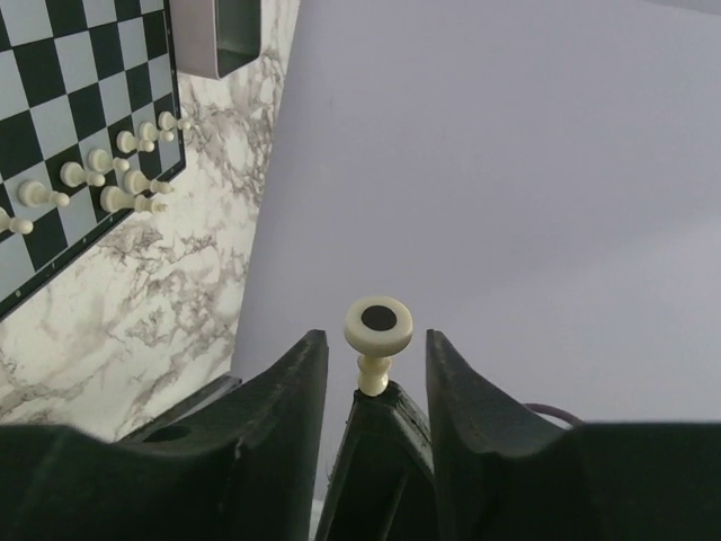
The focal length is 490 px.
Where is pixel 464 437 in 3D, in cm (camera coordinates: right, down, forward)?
(1.5, 2.4, 7.0)

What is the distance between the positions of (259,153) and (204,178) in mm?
185

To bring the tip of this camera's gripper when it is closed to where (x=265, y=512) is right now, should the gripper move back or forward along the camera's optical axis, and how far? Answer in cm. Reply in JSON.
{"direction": "back", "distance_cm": 7.0}

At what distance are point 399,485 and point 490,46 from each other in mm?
773

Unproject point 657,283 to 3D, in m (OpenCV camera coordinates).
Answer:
(0.485, 0.021, 0.759)

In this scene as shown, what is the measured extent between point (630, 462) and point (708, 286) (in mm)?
901

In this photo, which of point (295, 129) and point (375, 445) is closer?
point (375, 445)

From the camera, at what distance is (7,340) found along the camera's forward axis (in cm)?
33.3

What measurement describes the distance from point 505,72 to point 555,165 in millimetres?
171

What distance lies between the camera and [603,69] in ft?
2.478

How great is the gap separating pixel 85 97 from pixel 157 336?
0.916ft

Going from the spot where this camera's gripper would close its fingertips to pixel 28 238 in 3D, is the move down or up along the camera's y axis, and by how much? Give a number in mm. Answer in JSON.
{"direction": "up", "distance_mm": 40}

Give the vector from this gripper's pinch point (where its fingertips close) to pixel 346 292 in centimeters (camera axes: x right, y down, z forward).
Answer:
(-2.6, 1.6, 67.2)

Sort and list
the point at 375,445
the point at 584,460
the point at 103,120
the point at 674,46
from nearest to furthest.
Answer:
the point at 584,460
the point at 375,445
the point at 103,120
the point at 674,46

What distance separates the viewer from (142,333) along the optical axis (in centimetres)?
50.5

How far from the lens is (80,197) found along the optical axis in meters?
0.349

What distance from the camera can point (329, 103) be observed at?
2.659ft

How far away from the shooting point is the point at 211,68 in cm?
43.4

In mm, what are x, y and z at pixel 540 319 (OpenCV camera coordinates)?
(298, 81, 786)

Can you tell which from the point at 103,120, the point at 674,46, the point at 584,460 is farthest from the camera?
the point at 674,46

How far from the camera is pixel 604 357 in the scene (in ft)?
2.544

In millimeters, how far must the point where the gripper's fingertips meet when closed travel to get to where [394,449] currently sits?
44

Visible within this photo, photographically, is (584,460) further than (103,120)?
No

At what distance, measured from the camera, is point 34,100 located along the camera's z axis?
294mm

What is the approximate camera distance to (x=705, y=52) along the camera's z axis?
72.8 cm

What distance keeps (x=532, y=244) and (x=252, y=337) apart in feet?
1.615
